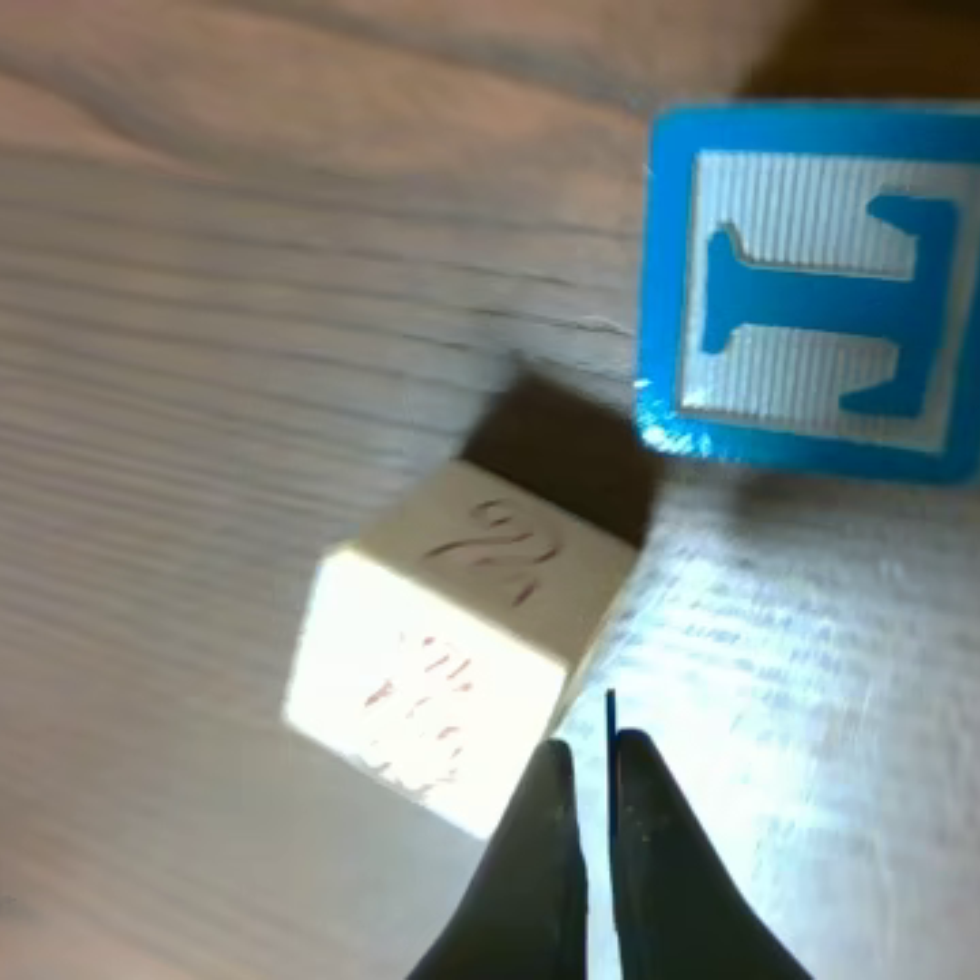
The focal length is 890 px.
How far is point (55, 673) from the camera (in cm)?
17.7
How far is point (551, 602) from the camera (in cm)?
10.2
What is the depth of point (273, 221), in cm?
12.2
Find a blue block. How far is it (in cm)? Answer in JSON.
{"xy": [839, 232], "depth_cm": 7.0}
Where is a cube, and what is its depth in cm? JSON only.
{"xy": [464, 594], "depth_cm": 9.8}
